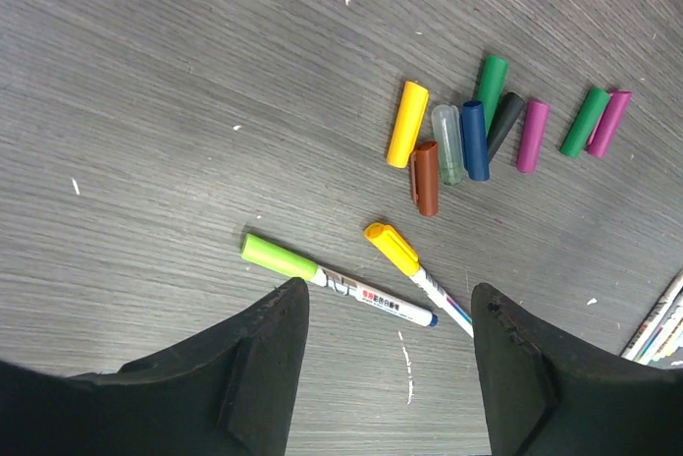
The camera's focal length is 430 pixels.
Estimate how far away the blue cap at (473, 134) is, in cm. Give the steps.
Actual span ≈ 4.1 cm
Edge pixels: (471, 101), (478, 180)
Span in pixels = √((478 - 471)² + (180 - 101)²) = 79 px
Distance = focal length · actual span / span in pixels = 430 · 4.1 / 79 = 22.3 cm
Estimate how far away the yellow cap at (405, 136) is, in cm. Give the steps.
Actual span ≈ 4.1 cm
Edge pixels: (398, 167), (418, 84)
Span in pixels = √((418 - 398)² + (167 - 84)²) = 85 px
Distance = focal length · actual span / span in pixels = 430 · 4.1 / 85 = 20.7 cm
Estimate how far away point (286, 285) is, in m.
0.13
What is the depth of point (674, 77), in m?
0.28
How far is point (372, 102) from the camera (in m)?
0.21
